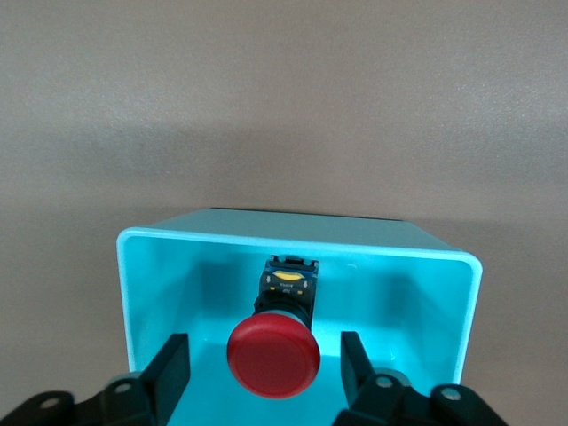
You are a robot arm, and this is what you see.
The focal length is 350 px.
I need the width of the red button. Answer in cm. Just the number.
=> 3.6
